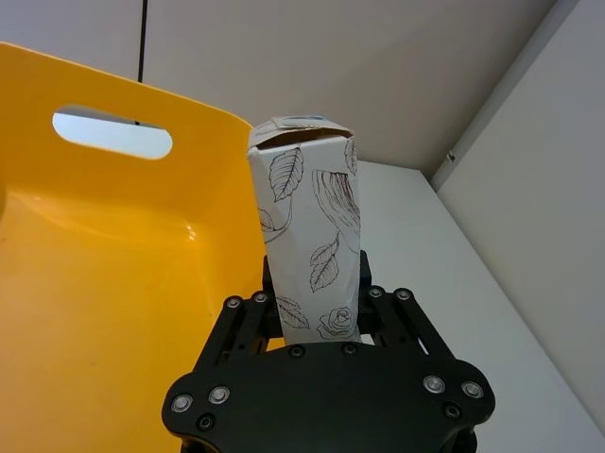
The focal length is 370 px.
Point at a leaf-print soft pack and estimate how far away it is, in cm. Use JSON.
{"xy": [307, 226], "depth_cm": 12.4}
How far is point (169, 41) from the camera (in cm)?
38.6
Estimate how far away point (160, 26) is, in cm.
37.2
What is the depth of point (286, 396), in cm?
10.9
